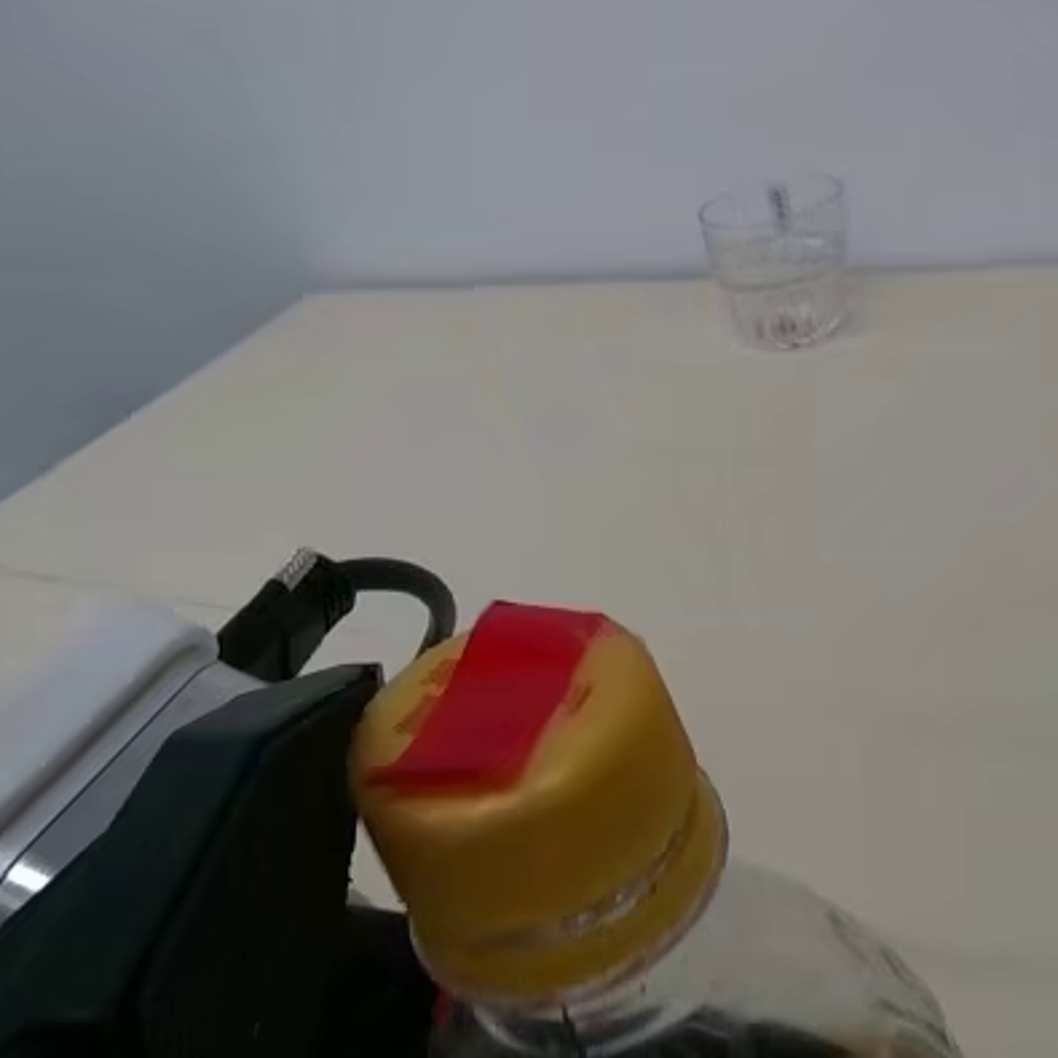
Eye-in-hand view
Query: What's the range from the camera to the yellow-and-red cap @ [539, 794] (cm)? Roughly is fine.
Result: It's roughly 8 cm from the lens.
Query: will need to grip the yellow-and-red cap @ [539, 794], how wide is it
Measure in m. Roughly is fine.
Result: Close to 0.03 m.
